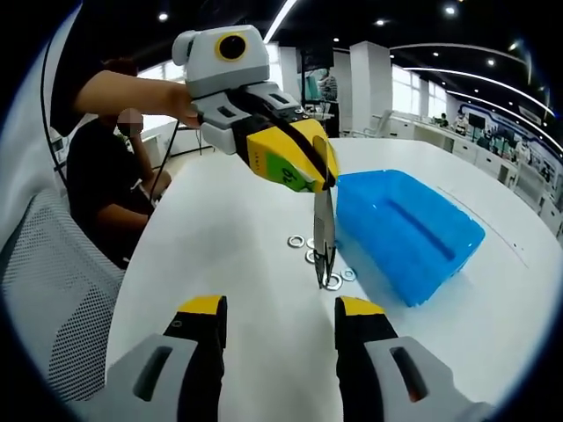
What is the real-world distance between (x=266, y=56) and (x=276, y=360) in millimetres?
248

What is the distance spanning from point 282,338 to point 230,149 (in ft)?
0.46

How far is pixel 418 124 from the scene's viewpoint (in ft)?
6.81

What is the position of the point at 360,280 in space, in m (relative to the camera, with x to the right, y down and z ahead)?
(0.071, 0.061, 0.152)

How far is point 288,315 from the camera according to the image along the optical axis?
0.430 ft

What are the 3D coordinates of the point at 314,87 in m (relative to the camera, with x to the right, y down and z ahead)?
(0.297, -1.195, 1.429)

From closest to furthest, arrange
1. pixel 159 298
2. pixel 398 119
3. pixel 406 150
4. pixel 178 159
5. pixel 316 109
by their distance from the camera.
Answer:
1. pixel 159 298
2. pixel 406 150
3. pixel 316 109
4. pixel 398 119
5. pixel 178 159

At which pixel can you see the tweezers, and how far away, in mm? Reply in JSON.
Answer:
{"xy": [322, 234], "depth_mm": 117}

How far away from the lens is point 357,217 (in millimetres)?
186

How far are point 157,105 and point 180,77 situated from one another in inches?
179.15

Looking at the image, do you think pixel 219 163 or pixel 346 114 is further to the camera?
pixel 346 114

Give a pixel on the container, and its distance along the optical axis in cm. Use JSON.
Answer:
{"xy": [413, 264], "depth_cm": 11.2}

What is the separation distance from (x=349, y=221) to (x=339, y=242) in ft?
0.09

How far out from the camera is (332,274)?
0.530 ft

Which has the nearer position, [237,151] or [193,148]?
[237,151]

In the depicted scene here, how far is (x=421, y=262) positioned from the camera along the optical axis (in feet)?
0.34

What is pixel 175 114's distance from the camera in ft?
0.56

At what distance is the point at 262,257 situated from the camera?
0.610 ft

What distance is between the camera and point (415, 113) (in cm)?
386.1
